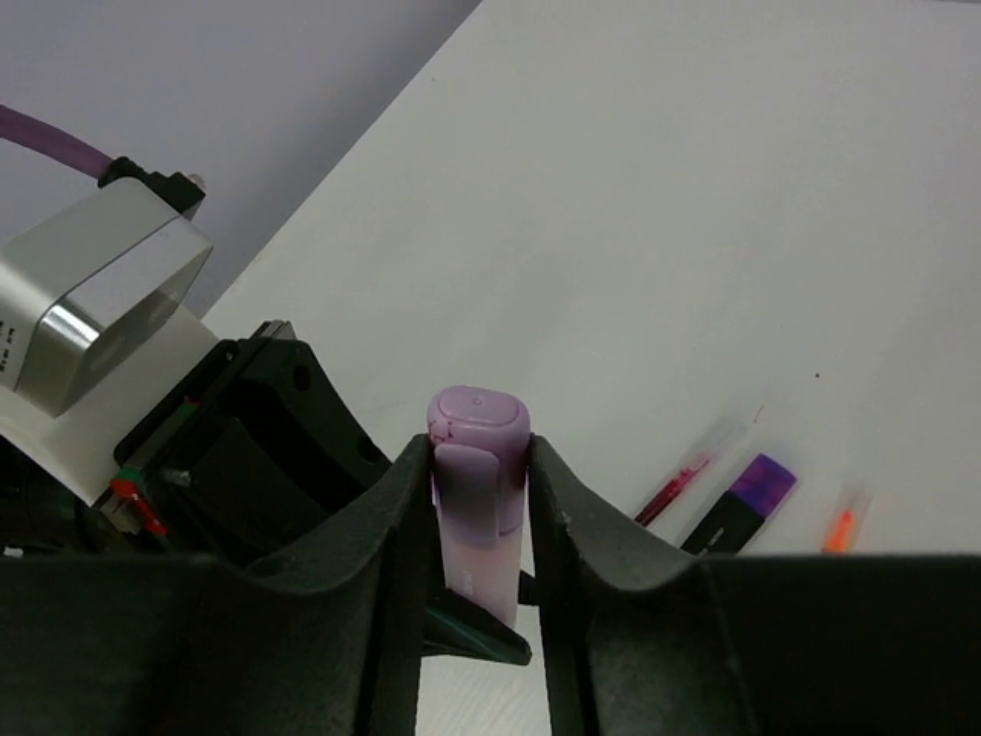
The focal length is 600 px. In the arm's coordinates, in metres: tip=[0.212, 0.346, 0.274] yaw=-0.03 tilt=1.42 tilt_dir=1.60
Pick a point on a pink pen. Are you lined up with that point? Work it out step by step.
Pink pen: pixel (479, 425)
Where the gripper would land if lowered vertically: (479, 453)
Offset right in the image ≈ 0.008 m
Offset up in the image ≈ -0.004 m
Image right, in the arm's axes = (cos(yaw), sin(yaw)) = (cos(-0.03), sin(-0.03)) = (1.000, -0.030)
Image up, in the arm's axes = (-sin(yaw), cos(yaw)) = (0.030, 1.000)
Move = offset right × image right + offset up × image up = 0.008 × (1.000, -0.030) + (-0.004) × (0.030, 1.000) = (0.008, -0.004) m
Goal = tip + move = (0.212, 0.346) + (0.008, -0.004) = (0.220, 0.342) m
Length of the move = √(0.008² + (-0.004)²) = 0.009 m
Lined up (within 0.02 m)? 0.009 < 0.02, so yes
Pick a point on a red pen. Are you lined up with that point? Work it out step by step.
Red pen: pixel (724, 436)
Where the gripper would land if lowered vertically: (479, 453)
Offset right in the image ≈ 0.073 m
Offset up in the image ≈ 0.103 m
Image right, in the arm's axes = (cos(yaw), sin(yaw)) = (cos(-0.03), sin(-0.03)) = (1.000, -0.030)
Image up, in the arm's axes = (-sin(yaw), cos(yaw)) = (0.030, 1.000)
Move = offset right × image right + offset up × image up = 0.073 × (1.000, -0.030) + 0.103 × (0.030, 1.000) = (0.076, 0.101) m
Goal = tip + move = (0.212, 0.346) + (0.076, 0.101) = (0.288, 0.447) m
Length of the move = √(0.076² + 0.101²) = 0.126 m
Lined up (within 0.02 m)? 0.126 ≥ 0.02, so no
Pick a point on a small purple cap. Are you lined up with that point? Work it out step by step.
Small purple cap: pixel (764, 483)
Where the gripper would land if lowered vertically: (479, 453)
Offset right in the image ≈ 0.088 m
Offset up in the image ≈ 0.065 m, ignoring height (the point only appears below the landing spot because of the viewpoint)
Image right, in the arm's axes = (cos(yaw), sin(yaw)) = (cos(-0.03), sin(-0.03)) = (1.000, -0.030)
Image up, in the arm's axes = (-sin(yaw), cos(yaw)) = (0.030, 1.000)
Move = offset right × image right + offset up × image up = 0.088 × (1.000, -0.030) + 0.065 × (0.030, 1.000) = (0.090, 0.062) m
Goal = tip + move = (0.212, 0.346) + (0.090, 0.062) = (0.302, 0.408) m
Length of the move = √(0.090² + 0.062²) = 0.109 m
Lined up (within 0.02 m)? 0.109 ≥ 0.02, so no
